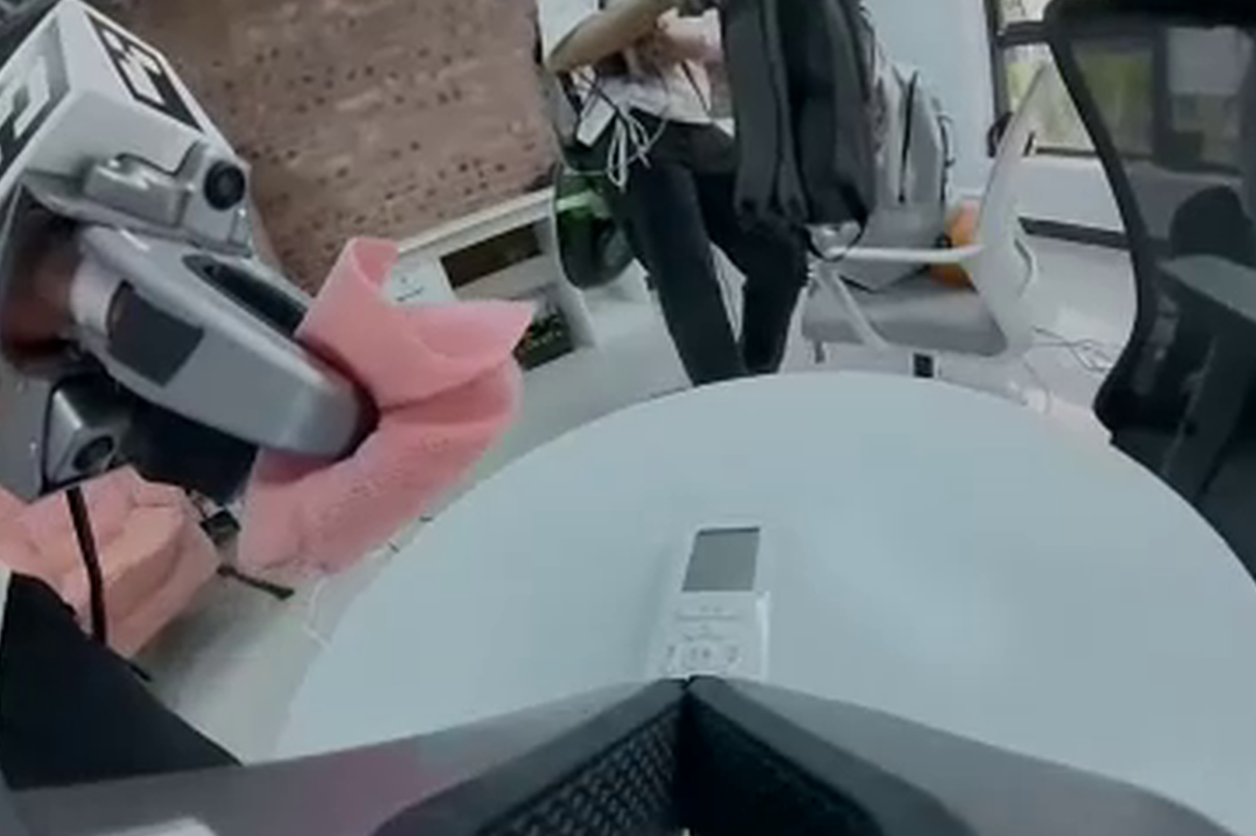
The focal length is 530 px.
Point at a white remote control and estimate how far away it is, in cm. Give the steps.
Location: (711, 603)
Edge pixels: (673, 601), (767, 601)
Apparent span = 767 − 673 = 94 px
Real span ≈ 4.4 cm
Distance from the camera = focal length × real span / apparent span = 530 × 4.4 / 94 = 24.8 cm
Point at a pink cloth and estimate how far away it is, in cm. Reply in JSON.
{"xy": [421, 456], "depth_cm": 12.9}
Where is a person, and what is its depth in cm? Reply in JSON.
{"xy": [645, 64], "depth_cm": 98.0}
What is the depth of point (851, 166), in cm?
79.4
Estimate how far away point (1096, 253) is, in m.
2.330
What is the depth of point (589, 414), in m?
2.034
